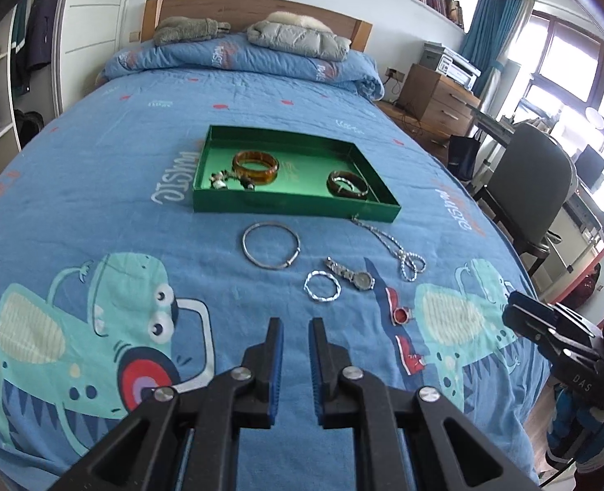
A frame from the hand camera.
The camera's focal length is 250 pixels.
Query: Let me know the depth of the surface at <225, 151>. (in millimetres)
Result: 415 mm.
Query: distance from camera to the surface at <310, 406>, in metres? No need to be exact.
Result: 0.19 m.
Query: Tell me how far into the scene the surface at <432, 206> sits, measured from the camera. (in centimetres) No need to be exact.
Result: 48 cm.
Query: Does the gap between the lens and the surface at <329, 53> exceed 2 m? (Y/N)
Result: N.
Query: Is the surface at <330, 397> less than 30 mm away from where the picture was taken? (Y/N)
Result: N.
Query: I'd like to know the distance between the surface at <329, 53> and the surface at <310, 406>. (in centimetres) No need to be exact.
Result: 146 cm.
